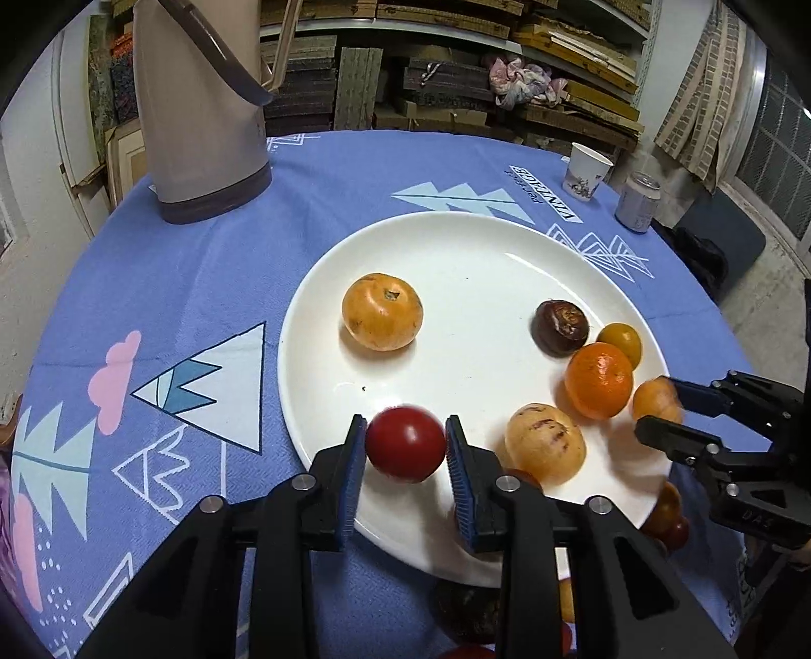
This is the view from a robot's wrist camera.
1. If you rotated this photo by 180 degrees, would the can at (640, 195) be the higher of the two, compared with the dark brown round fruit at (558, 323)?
no
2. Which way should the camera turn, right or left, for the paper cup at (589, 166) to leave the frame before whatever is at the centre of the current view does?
left
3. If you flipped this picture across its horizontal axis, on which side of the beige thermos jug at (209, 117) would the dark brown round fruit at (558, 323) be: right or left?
right
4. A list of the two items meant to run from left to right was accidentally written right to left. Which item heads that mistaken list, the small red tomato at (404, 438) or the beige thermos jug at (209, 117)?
the small red tomato
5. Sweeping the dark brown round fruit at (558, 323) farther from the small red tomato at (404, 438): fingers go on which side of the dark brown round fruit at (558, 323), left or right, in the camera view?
left
